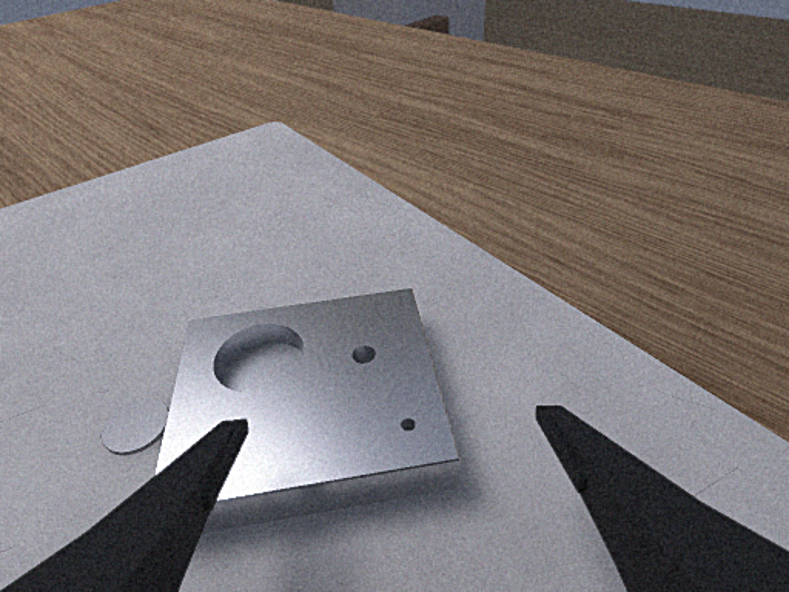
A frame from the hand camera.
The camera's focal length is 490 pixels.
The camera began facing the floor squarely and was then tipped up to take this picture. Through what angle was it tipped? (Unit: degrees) 48
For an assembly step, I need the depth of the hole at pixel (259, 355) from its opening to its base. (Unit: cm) 1
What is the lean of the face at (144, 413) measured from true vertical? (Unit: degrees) 90
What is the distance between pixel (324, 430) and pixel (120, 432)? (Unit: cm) 8
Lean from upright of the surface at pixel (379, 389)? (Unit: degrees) 90
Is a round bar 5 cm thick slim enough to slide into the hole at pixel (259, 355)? no
